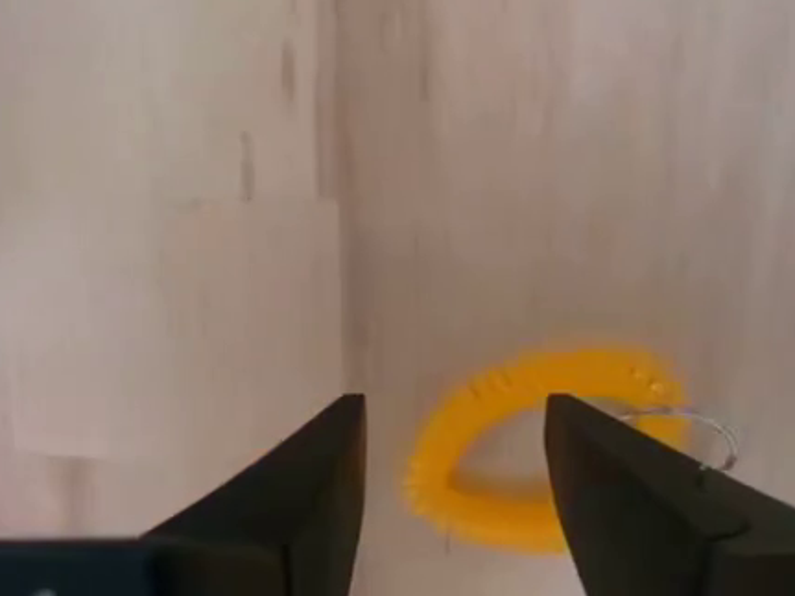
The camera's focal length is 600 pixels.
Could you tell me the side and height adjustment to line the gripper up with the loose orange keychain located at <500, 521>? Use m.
right by 0.013 meters and down by 0.041 meters
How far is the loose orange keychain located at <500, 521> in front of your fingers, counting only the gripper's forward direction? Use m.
0.025 meters
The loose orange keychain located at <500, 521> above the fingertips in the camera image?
no
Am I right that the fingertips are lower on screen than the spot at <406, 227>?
yes
